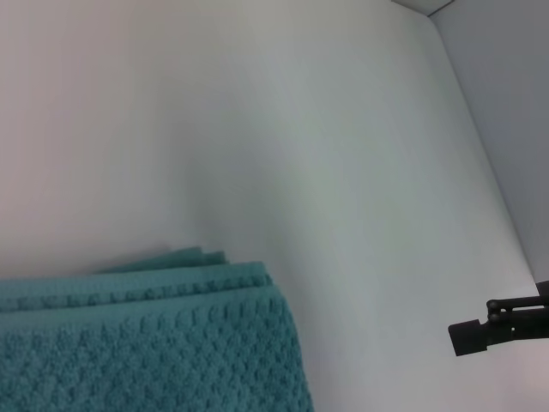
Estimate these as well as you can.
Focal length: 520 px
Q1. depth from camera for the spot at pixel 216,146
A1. 27.4 cm.

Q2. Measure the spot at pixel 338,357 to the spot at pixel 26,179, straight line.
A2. 19.4 cm.

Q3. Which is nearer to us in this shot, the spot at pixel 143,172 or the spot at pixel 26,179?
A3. The spot at pixel 26,179.

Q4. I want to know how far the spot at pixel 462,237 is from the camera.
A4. 44.4 cm.

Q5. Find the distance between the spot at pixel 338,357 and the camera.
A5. 30.8 cm.

